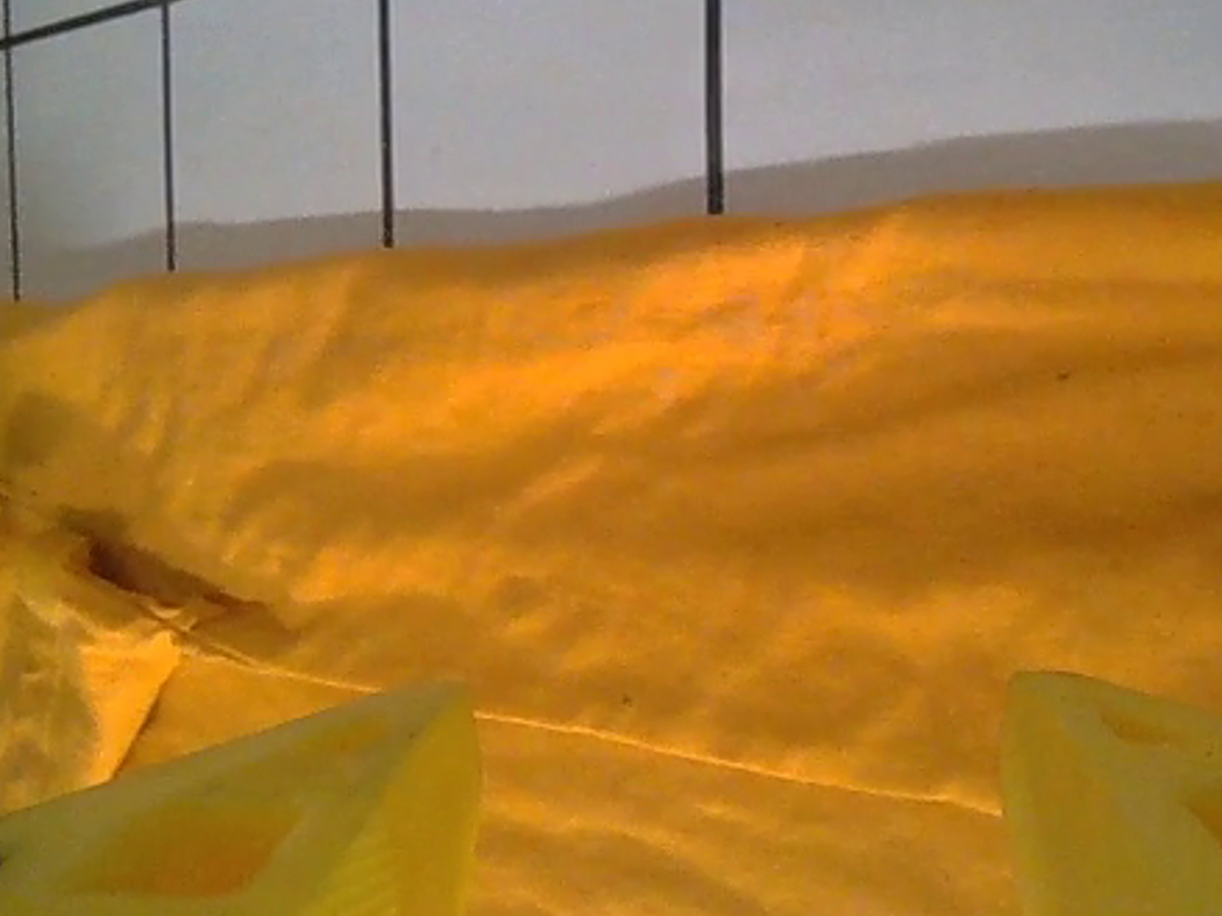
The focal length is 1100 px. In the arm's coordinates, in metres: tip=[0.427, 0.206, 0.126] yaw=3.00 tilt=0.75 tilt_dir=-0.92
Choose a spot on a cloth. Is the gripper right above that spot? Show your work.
Cloth: pixel (736, 499)
Going straight down, the gripper lands at: (1090, 549)
Error right in the picture ≈ -0.068 m
Error up in the picture ≈ 0.004 m
Picture right, in the arm's axes = (cos(yaw), sin(yaw)) = (cos(3.00), sin(3.00)) = (-0.990, 0.141)
Picture up, in the arm's axes = (-sin(yaw), cos(yaw)) = (-0.141, -0.990)
Move = error right × picture right + error up × picture up = -0.068 × (-0.990, 0.141) + 0.004 × (-0.141, -0.990) = (0.067, -0.014) m
New position = tip + move = (0.427, 0.206) + (0.067, -0.014) = (0.494, 0.192) m
Distance to move = √(0.067² + (-0.014)²) = 0.068 m
Lined up (within 0.02 m)? 0.068 ≥ 0.02, so no
